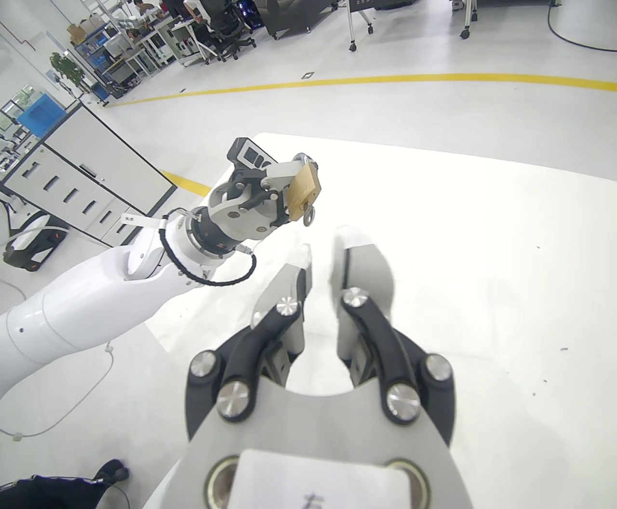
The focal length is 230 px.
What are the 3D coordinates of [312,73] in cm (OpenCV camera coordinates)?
(-3.0, -189.6, 250.4)

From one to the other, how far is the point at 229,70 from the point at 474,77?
145.80 inches

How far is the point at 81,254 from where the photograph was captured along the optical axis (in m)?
2.307

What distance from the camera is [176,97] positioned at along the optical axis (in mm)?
3941

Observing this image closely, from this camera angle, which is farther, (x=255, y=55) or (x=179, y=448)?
(x=255, y=55)

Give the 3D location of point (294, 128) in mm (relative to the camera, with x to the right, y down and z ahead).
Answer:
(-177, -1038, 2065)

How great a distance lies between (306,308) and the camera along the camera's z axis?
1.257 ft

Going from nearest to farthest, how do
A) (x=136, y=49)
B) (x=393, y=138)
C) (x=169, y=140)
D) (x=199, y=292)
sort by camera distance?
(x=199, y=292) < (x=393, y=138) < (x=169, y=140) < (x=136, y=49)

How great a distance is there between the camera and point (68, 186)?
161.2 centimetres

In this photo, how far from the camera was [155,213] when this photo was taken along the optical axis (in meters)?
2.220

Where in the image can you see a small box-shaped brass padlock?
[303,185]

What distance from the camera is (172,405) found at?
1.177 metres

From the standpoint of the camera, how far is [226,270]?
488 mm

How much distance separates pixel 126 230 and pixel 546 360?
273.7cm

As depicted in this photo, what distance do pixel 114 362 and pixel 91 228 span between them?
3.794 feet

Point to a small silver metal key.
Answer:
(308,215)

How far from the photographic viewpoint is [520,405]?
240 millimetres

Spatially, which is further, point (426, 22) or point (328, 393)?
point (426, 22)

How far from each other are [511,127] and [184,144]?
319.0 cm
